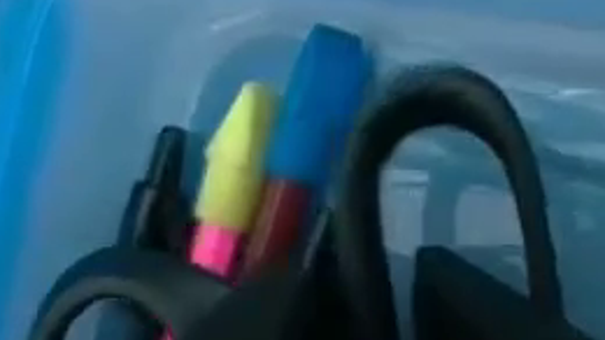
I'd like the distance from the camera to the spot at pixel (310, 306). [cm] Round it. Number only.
10

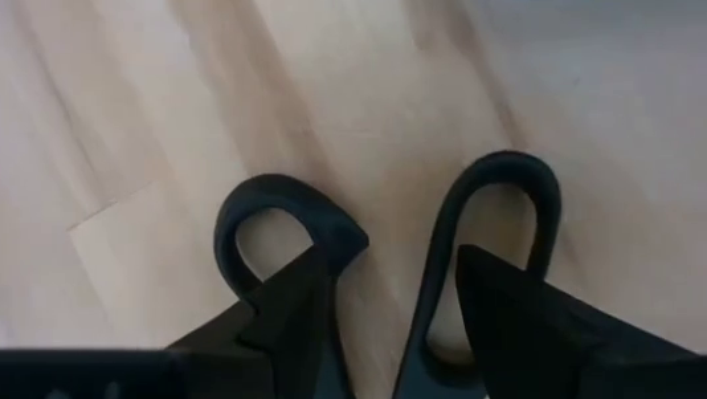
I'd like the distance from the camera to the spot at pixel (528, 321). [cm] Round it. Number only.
7

